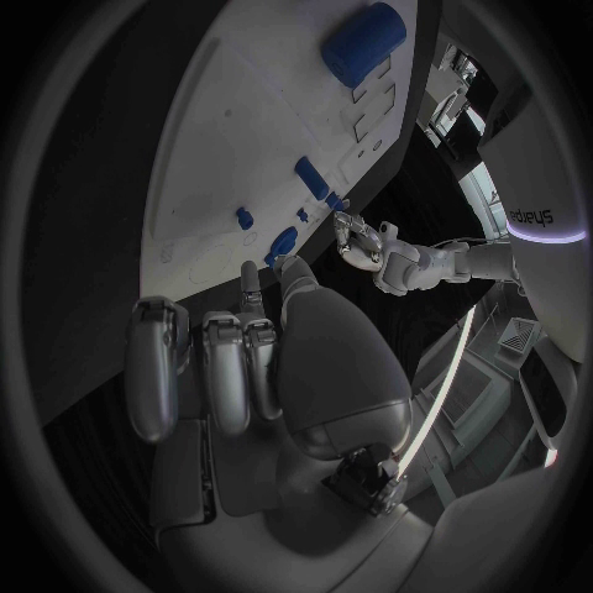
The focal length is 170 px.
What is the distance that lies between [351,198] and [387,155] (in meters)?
0.139

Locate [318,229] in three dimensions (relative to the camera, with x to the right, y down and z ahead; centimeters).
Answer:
(6.9, -14.1, 42.4)

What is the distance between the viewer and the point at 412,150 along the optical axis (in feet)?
3.256

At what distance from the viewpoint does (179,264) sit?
5.74 inches

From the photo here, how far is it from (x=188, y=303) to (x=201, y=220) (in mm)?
153

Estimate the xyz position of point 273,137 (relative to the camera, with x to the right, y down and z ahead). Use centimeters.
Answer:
(-1.4, -9.3, 10.1)

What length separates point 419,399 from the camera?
1787mm

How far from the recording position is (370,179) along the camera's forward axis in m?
0.398

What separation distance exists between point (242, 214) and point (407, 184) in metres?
1.588

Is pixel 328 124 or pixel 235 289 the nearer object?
pixel 328 124

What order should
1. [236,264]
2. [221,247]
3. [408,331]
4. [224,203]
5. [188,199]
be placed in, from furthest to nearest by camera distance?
[408,331] → [236,264] → [221,247] → [224,203] → [188,199]

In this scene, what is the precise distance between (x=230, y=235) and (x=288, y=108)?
0.403 ft

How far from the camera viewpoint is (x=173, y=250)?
4.96 inches

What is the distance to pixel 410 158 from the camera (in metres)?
1.025

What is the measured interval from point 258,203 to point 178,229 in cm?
7.9

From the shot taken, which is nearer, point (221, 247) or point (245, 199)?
point (245, 199)

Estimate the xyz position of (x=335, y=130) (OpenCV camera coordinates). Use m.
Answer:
(0.049, -0.152, 0.151)

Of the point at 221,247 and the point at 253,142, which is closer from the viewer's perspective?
the point at 253,142

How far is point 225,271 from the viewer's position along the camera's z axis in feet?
0.756

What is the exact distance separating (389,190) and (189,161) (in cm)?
158.0

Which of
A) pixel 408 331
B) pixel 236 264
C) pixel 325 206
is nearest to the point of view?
pixel 236 264

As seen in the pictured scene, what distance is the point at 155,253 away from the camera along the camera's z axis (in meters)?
0.111

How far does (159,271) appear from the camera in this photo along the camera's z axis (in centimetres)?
12.9
